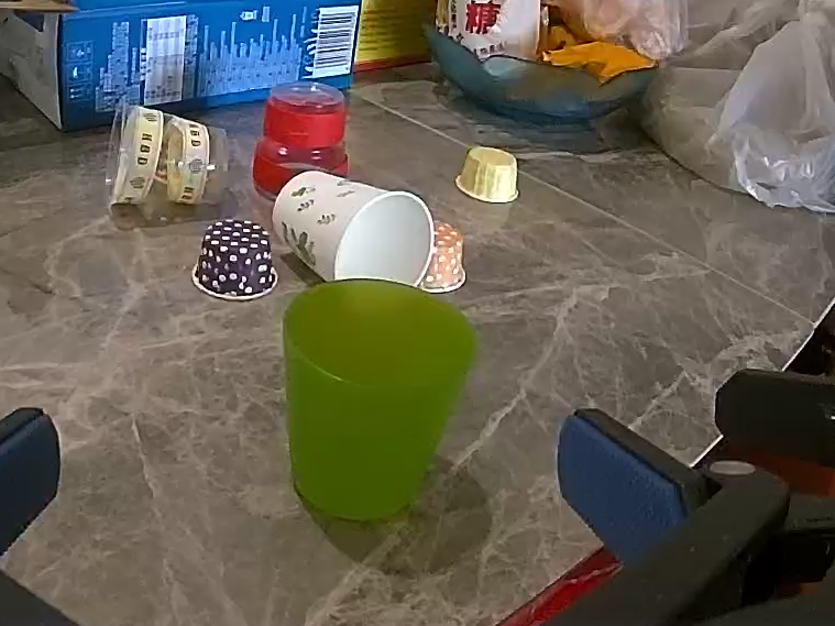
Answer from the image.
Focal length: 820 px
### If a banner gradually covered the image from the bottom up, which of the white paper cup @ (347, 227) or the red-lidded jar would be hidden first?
the white paper cup

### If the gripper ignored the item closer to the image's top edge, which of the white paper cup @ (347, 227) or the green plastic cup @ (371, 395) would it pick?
the green plastic cup

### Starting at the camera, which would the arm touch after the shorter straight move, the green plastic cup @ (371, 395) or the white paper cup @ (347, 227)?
the green plastic cup

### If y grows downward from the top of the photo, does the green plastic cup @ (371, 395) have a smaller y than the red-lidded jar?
no

